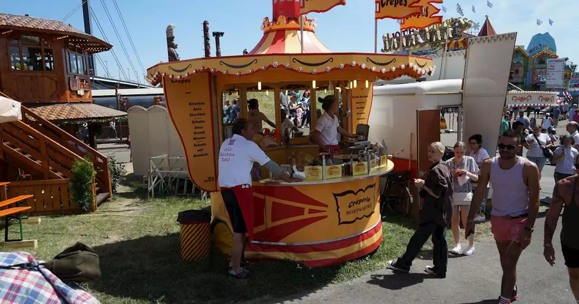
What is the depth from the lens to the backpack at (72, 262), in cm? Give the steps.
Opposite edges: (44, 264), (99, 264)
Real size across the line of sight ~ 31.3 cm
Size in pixels = 99 - 44 = 55 px
Focal length ~ 390 px
Depth = focal length * real size / size in pixels = 390 * 31.3 / 55 = 221.9 cm
